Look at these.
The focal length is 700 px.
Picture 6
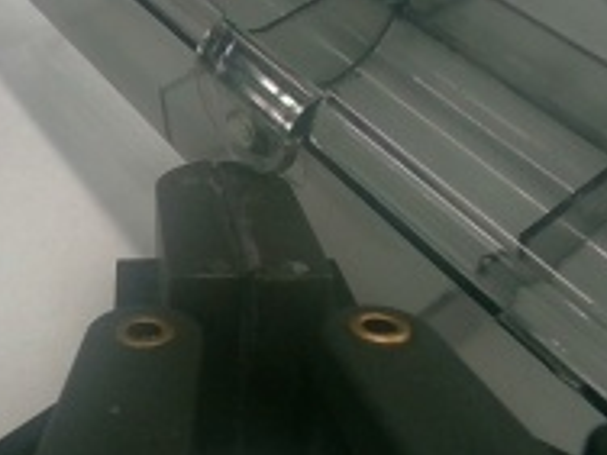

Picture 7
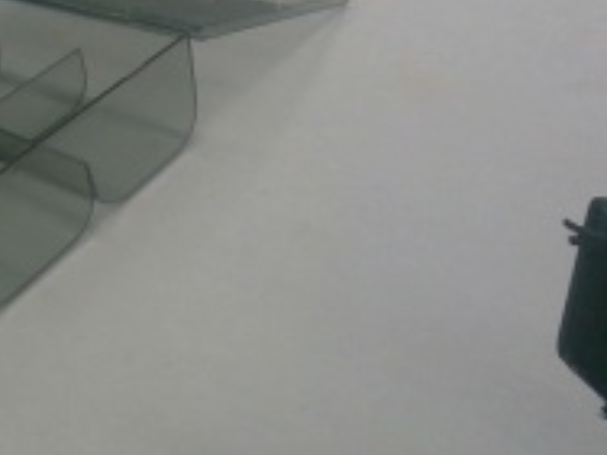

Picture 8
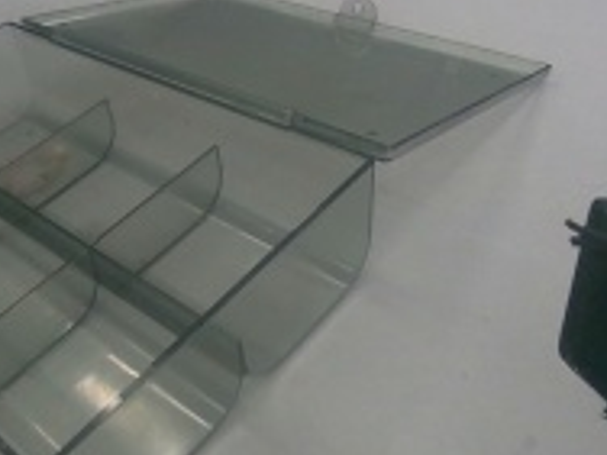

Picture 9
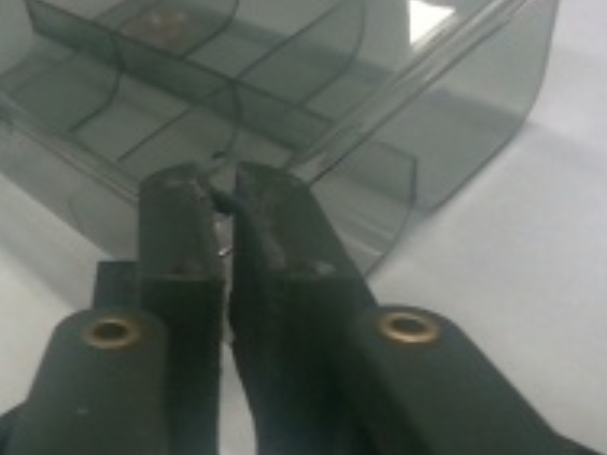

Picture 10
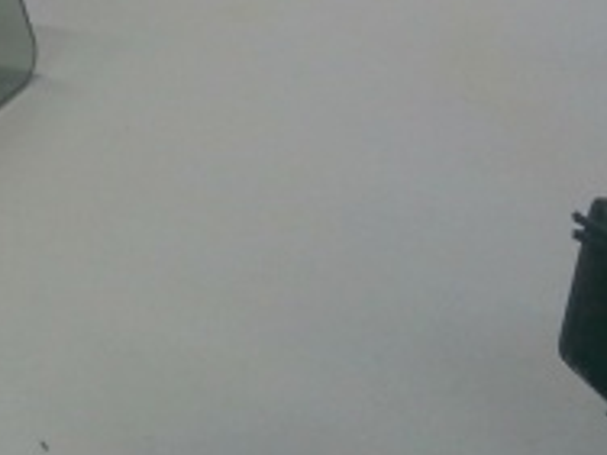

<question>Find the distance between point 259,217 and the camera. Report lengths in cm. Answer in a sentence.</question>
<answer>Point 259,217 has a depth from the camera of 20.9 cm.</answer>
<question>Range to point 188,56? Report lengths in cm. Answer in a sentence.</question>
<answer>In camera coordinates, point 188,56 has a depth of 28.7 cm.</answer>
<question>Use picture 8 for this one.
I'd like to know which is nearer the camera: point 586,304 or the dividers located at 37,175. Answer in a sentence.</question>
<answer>Of point 586,304 and the dividers located at 37,175, the one in front from the camera's view is point 586,304.</answer>
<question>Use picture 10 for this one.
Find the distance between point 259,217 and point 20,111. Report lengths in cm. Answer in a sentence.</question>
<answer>A straight line from point 259,217 to point 20,111 would be 12.4 cm long.</answer>
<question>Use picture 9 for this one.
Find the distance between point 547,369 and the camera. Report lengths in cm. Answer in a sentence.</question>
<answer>Relative to the camera, point 547,369 sits at a depth of 16.0 cm.</answer>
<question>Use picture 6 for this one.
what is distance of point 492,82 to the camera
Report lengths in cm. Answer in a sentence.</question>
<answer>Looking through the camera, point 492,82 is about 14.9 cm away.</answer>
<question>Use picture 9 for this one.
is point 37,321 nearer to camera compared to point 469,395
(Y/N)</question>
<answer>N</answer>
